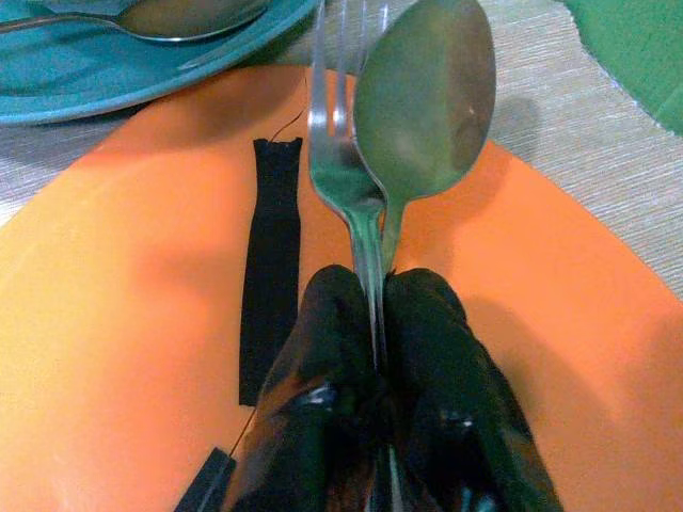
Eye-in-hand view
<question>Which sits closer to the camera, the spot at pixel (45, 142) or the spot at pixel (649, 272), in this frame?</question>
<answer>That's the spot at pixel (649, 272).</answer>
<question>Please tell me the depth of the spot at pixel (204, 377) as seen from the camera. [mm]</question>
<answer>It's 116 mm away.</answer>
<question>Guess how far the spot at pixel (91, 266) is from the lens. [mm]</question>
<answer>Estimated at 125 mm.</answer>
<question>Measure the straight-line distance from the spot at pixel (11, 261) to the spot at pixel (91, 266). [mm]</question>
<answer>Estimated: 21 mm.</answer>
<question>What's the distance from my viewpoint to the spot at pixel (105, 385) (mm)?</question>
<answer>It's 114 mm away.</answer>
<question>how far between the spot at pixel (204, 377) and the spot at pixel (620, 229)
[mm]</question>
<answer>Around 137 mm.</answer>
